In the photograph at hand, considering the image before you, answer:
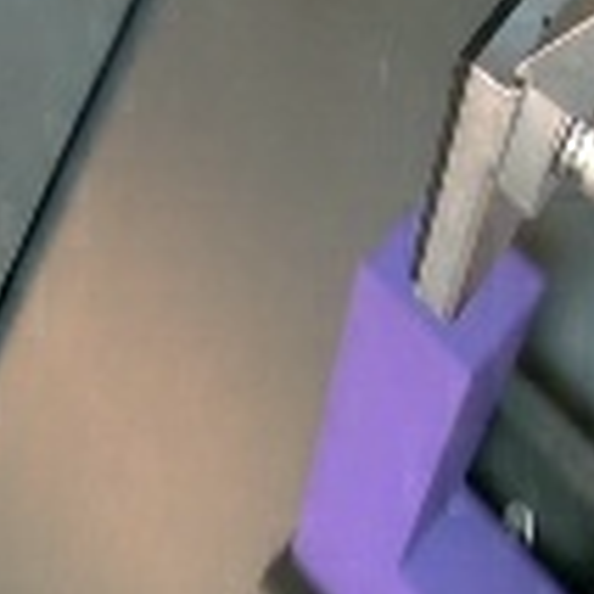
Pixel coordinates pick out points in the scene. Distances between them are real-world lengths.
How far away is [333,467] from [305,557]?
4.0cm

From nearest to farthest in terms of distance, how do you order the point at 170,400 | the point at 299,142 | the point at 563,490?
the point at 563,490 < the point at 299,142 < the point at 170,400

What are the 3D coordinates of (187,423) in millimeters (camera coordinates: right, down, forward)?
(-41, 35, 321)

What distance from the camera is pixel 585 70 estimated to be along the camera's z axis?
0.104m

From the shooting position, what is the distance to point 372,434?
215 millimetres

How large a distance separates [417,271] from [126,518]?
0.701ft

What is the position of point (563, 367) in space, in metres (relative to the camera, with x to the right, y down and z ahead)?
(0.078, 0.015, 0.268)

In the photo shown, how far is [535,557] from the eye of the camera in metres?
0.265

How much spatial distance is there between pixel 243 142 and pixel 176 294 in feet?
0.163

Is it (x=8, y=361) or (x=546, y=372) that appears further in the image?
(x=8, y=361)

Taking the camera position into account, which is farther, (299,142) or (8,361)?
(8,361)

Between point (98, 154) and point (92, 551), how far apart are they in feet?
0.384

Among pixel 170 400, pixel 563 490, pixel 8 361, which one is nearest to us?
pixel 563 490

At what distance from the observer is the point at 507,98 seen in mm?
111

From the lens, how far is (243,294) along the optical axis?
0.312 meters

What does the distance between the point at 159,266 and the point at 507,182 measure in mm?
224

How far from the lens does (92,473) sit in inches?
13.33

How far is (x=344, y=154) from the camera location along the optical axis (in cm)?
29.7

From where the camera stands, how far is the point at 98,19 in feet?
1.067

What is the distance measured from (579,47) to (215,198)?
224mm

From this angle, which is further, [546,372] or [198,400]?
[198,400]

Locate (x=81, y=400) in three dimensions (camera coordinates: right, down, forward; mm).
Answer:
(-86, 31, 342)

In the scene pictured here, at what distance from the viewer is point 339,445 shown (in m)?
0.227
